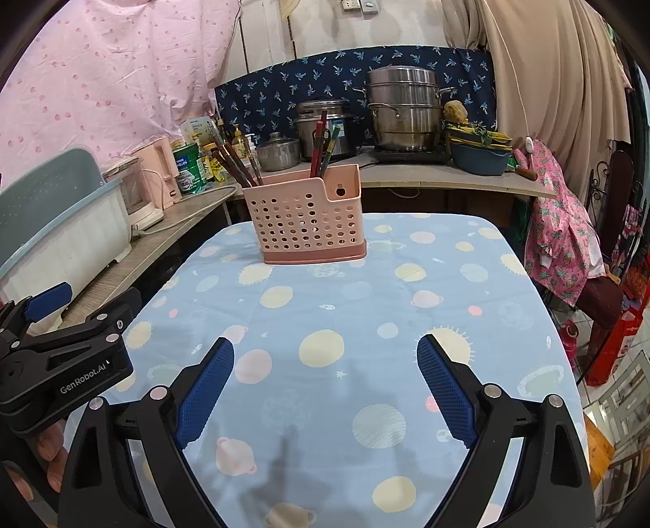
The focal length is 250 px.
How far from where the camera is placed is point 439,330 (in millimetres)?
270

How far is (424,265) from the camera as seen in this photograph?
375mm

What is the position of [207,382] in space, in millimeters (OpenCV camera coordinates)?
(-44, 40, 79)

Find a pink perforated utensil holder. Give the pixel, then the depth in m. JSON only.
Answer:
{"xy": [309, 219], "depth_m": 0.386}

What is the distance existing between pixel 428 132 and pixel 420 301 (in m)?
0.73

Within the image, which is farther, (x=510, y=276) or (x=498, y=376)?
(x=510, y=276)

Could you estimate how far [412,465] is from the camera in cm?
15.7

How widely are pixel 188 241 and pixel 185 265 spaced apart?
0.766 ft

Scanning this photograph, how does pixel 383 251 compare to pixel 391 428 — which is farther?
pixel 383 251

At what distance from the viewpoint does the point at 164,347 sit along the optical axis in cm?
30.8

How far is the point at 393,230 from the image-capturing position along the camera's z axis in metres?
0.48

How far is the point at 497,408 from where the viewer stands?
5.4 cm

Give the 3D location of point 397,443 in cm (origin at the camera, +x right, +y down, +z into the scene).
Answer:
(6.2, 14.9, 17.8)

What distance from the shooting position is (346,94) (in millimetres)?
980

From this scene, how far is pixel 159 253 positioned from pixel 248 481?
1.564ft

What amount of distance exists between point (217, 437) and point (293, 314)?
0.613ft

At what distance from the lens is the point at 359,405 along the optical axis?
0.22 m
